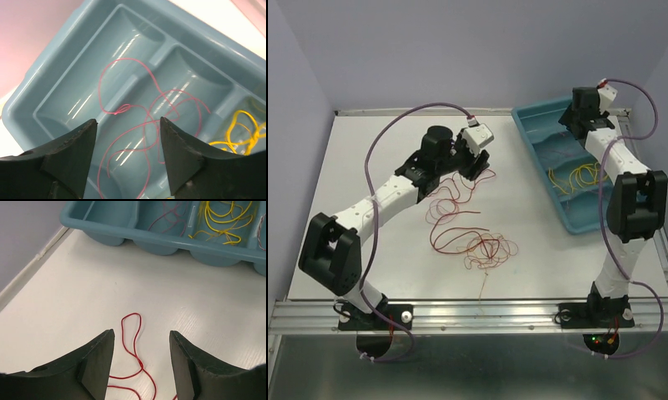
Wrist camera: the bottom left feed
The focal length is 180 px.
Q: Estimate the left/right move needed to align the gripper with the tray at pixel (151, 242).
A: 13 millimeters right
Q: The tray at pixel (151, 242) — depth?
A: 329 millimeters
